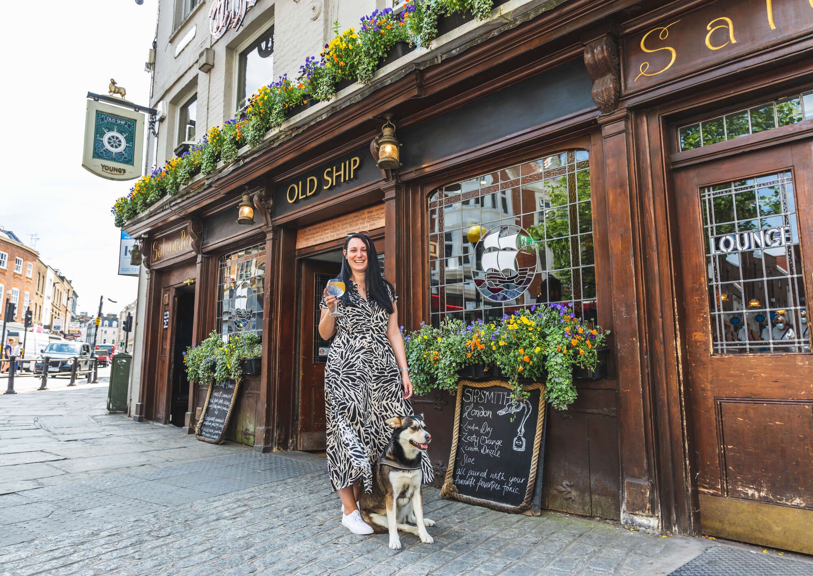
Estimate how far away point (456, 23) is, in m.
5.020
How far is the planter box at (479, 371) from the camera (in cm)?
437.5
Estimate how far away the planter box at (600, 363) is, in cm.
378.9
